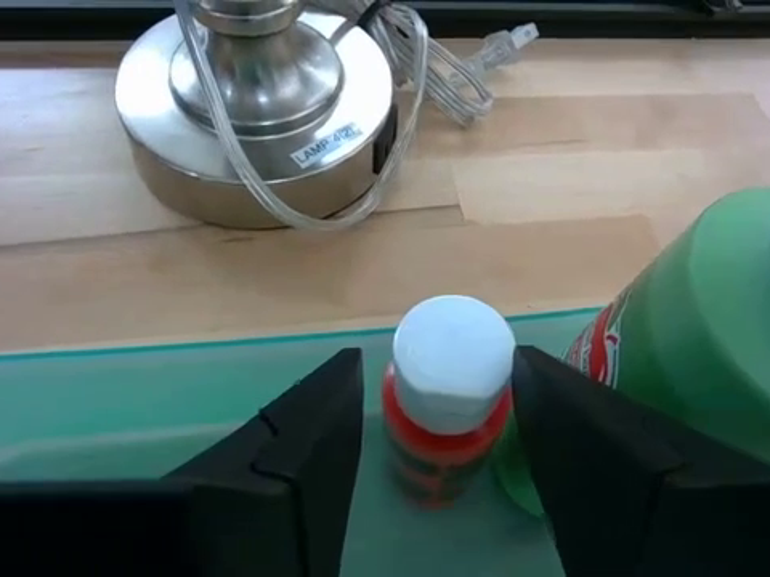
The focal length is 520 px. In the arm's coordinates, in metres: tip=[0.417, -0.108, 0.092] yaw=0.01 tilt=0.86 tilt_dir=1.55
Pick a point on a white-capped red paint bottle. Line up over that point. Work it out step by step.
White-capped red paint bottle: pixel (445, 399)
Where the gripper would land: (449, 372)
Offset right in the image ≈ -0.001 m
Offset up in the image ≈ -0.006 m
Image right, in the arm's axes = (cos(yaw), sin(yaw)) = (cos(0.01), sin(0.01)) = (1.000, 0.010)
Image up, in the arm's axes = (-sin(yaw), cos(yaw)) = (-0.010, 1.000)
Move = offset right * image right + offset up * image up = -0.001 * (1.000, 0.010) + (-0.006) * (-0.010, 1.000) = (-0.001, -0.006) m
Target = tip + move = (0.417, -0.108) + (-0.001, -0.006) = (0.416, -0.114) m
Distance to move = sqrt((-0.001)^2 + (-0.006)^2) = 0.006 m
Lined up before moving (within 0.02 m)? 0.006 < 0.02, so yes
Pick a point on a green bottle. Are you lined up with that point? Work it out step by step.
Green bottle: pixel (724, 327)
Where the gripper would land: (449, 372)
Offset right in the image ≈ 0.041 m
Offset up in the image ≈ -0.002 m
Image right, in the arm's axes = (cos(yaw), sin(yaw)) = (cos(0.01), sin(0.01)) = (1.000, 0.010)
Image up, in the arm's axes = (-sin(yaw), cos(yaw)) = (-0.010, 1.000)
Move = offset right * image right + offset up * image up = 0.041 * (1.000, 0.010) + (-0.002) * (-0.010, 1.000) = (0.041, -0.002) m
Target = tip + move = (0.417, -0.108) + (0.041, -0.002) = (0.458, -0.110) m
Distance to move = sqrt(0.041^2 + (-0.002)^2) = 0.041 m
Lined up (within 0.02 m)? 0.041 >= 0.02, so no
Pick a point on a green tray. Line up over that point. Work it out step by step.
Green tray: pixel (81, 407)
Where the gripper would land: (449, 372)
Offset right in the image ≈ -0.127 m
Offset up in the image ≈ 0.015 m, ignoring height (the point only appears below the landing spot because of the viewpoint)
Image right, in the arm's axes = (cos(yaw), sin(yaw)) = (cos(0.01), sin(0.01)) = (1.000, 0.010)
Image up, in the arm's axes = (-sin(yaw), cos(yaw)) = (-0.010, 1.000)
Move = offset right * image right + offset up * image up = -0.127 * (1.000, 0.010) + 0.015 * (-0.010, 1.000) = (-0.127, 0.014) m
Target = tip + move = (0.417, -0.108) + (-0.127, 0.014) = (0.290, -0.094) m
Distance to move = sqrt((-0.127)^2 + 0.014^2) = 0.128 m
Lined up before moving (within 0.02 m)? 0.128 >= 0.02, so no
